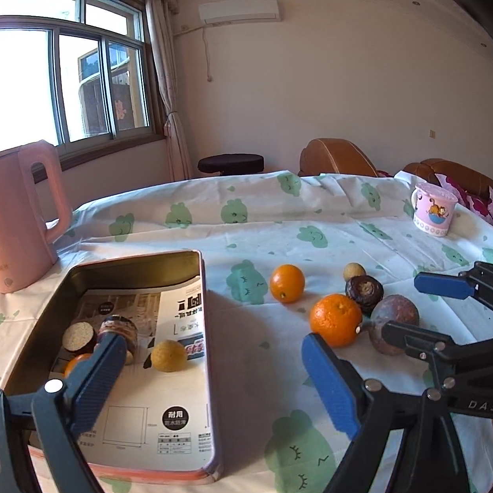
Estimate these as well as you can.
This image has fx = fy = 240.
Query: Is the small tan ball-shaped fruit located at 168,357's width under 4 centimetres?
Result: Yes.
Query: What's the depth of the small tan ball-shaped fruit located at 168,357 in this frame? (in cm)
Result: 16.5 centimetres.
